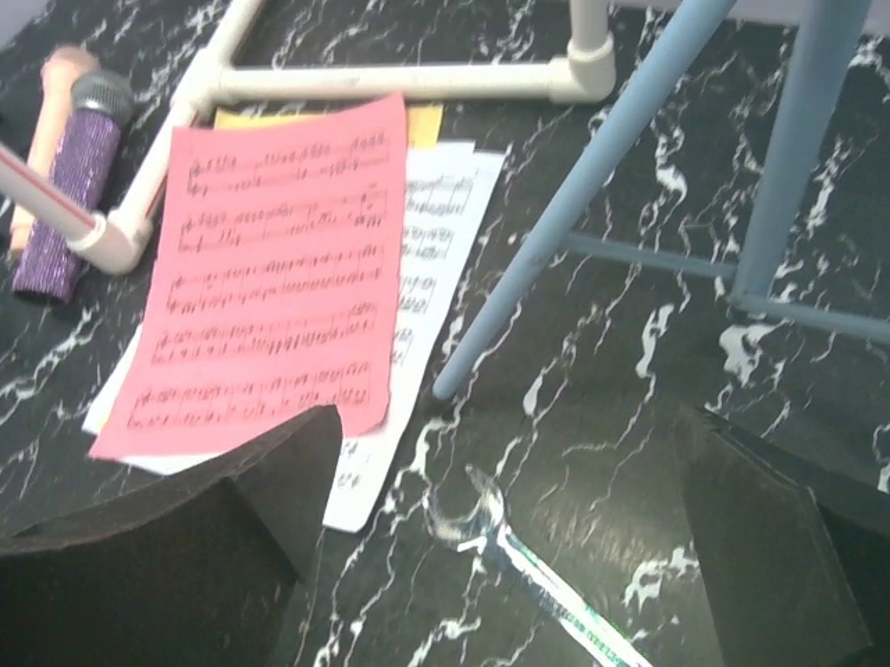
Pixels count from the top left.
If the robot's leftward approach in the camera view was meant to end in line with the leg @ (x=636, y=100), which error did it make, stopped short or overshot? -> overshot
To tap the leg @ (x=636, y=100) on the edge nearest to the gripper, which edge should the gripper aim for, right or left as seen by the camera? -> left
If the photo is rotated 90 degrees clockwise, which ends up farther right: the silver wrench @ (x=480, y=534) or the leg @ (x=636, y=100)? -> the leg
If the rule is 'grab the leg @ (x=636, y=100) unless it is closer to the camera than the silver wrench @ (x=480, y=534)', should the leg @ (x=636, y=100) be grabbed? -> no
